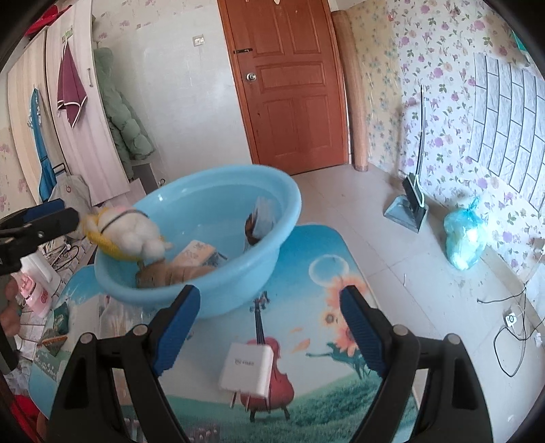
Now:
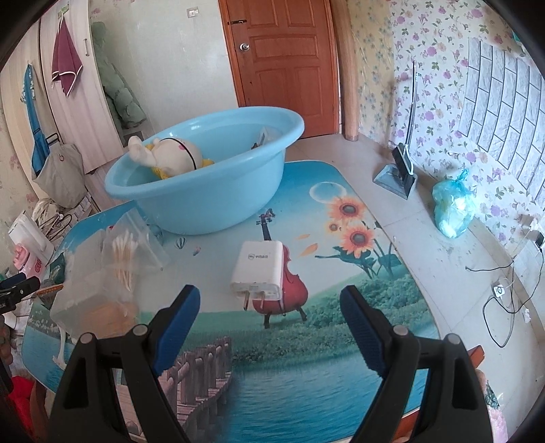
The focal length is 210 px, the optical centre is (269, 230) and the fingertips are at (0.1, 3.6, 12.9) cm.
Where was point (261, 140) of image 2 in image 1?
[255, 219]
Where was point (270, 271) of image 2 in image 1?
[254, 381]
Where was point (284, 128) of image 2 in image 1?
[281, 200]
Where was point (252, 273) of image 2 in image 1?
[238, 380]
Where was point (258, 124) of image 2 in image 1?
[254, 186]
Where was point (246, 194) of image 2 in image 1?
[239, 290]
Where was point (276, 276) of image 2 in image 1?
[260, 387]
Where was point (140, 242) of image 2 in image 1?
[134, 320]
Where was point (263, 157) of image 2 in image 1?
[254, 264]
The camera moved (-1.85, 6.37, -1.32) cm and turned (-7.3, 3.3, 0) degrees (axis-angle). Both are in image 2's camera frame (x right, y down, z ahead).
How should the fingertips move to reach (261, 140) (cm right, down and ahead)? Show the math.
Same point in image 1: (255, 219)
Lens distortion: too large to triangulate
Depth by eye ≈ 23.4 cm
Right of the camera ≈ -1.0 cm
Down from the camera ≈ -10.6 cm
From the fingertips = (right, down, depth) − fingertips = (-1.0, -10.6, 23.4) − (0.1, 3.6, 12.9) = (-1.1, -14.2, 10.5) cm
Between the fingers? no
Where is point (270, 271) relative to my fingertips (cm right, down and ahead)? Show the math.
Same point in image 1: (254, 381)
Lens distortion: too large to triangulate
Depth by eye ≈ 15.2 cm
Right of the camera = (x − centre x) × depth / focal length = (270 − 269) × 15.2 / 210 = 0.1 cm
Down from the camera = (y − centre y) × depth / focal length = (271 − 230) × 15.2 / 210 = 3.0 cm
From the fingertips = (right, down, depth) − fingertips = (0.1, 3.0, 15.2) − (0.1, 3.6, 12.9) = (0.0, -0.6, 2.3) cm
Between the fingers? no
